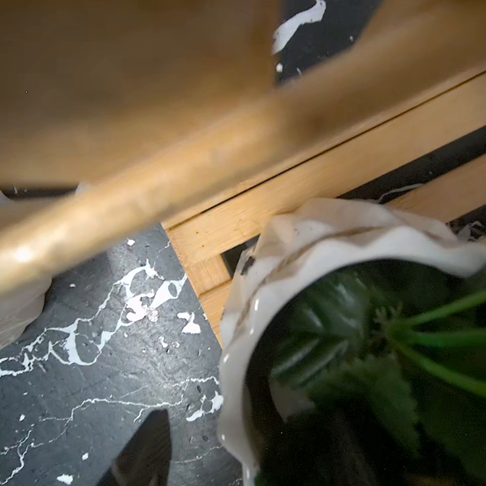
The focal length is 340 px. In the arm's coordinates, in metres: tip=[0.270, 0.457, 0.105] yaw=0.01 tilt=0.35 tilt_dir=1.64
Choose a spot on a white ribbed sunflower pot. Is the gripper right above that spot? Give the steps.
White ribbed sunflower pot: at (368, 233)
Spot straight below the gripper: (254, 426)
Gap right in the picture ≈ 0.028 m
Gap up in the picture ≈ 0.052 m
Picture right, in the arm's axes = (cos(yaw), sin(yaw)) = (cos(0.01), sin(0.01)) = (1.000, 0.010)
Picture up, in the arm's axes = (-sin(yaw), cos(yaw)) = (-0.010, 1.000)
Move = gap right · picture right + gap up · picture up = 0.028 · (1.000, 0.010) + 0.052 · (-0.010, 1.000) = (0.027, 0.052) m
Target = tip + move = (0.270, 0.457) + (0.027, 0.052) = (0.297, 0.509) m
Length of the move = √(0.027² + 0.052²) = 0.059 m
Lined up (within 0.02 m)? 0.059 ≥ 0.02, so no
